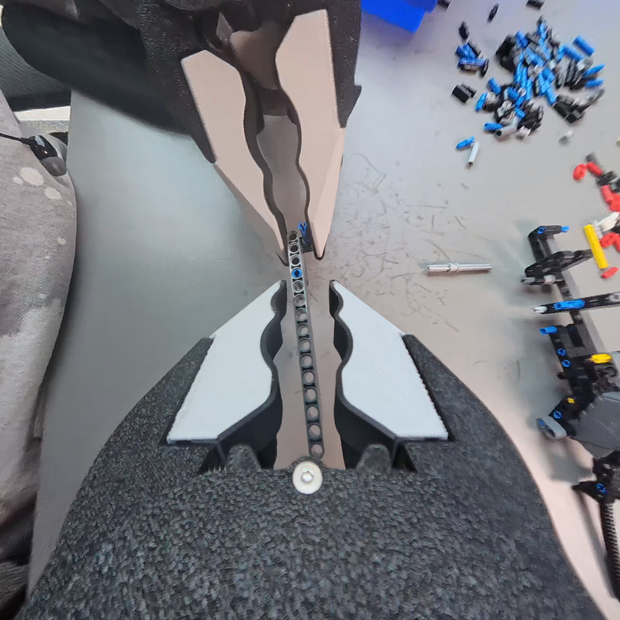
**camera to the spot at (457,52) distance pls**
Around 252 mm.

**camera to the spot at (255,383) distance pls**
Around 76 mm.

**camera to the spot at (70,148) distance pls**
Around 193 mm.

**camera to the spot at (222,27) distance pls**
Around 118 mm.

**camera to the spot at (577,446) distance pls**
Around 191 mm.

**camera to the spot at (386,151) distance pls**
Around 224 mm.

